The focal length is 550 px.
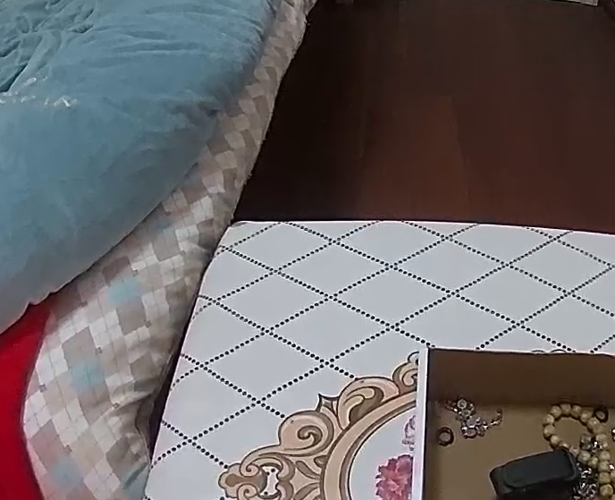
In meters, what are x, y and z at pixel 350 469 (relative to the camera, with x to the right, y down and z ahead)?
(0.029, 0.155, 0.368)

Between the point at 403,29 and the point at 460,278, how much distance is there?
64.21 inches

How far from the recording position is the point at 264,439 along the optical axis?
0.39m

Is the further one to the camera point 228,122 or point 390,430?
point 228,122

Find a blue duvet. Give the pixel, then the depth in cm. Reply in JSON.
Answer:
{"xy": [23, 128], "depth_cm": 46.3}

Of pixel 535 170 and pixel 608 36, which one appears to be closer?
pixel 535 170

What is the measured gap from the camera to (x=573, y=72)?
158.5cm

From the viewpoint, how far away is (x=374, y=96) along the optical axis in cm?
154.2

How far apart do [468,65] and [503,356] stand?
149.7 cm

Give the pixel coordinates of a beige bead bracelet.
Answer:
(568, 420)

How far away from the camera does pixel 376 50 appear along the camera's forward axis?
5.751ft

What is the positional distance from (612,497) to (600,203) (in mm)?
1016

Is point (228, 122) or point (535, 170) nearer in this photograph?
point (228, 122)

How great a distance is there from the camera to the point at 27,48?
83.9 centimetres

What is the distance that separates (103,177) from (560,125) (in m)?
1.27

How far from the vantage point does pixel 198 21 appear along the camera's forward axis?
0.64 metres

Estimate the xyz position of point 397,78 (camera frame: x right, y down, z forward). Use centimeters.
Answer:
(25.4, -53.1, 160.3)

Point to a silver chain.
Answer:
[475, 419]

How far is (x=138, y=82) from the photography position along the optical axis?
1.763ft

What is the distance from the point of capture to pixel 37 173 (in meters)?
0.45
